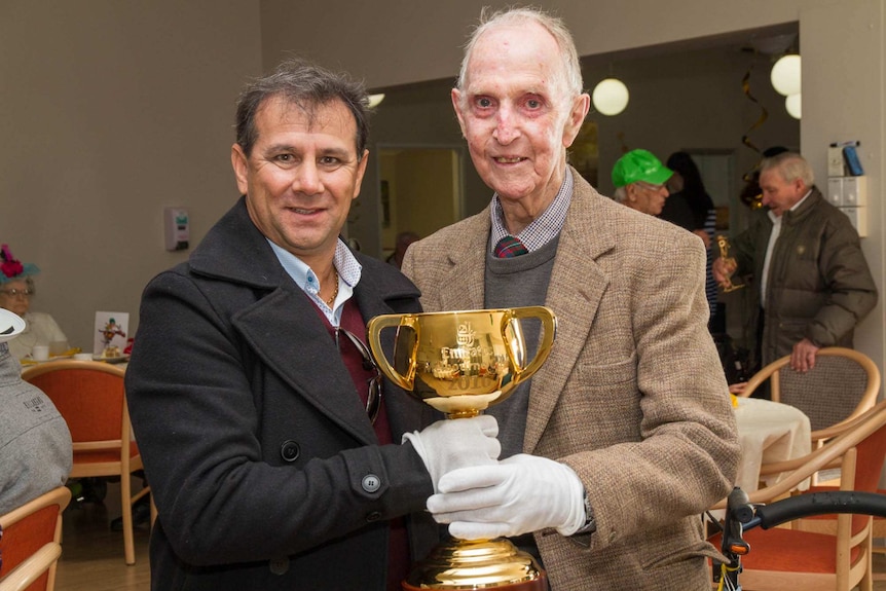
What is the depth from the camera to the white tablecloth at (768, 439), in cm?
335.2
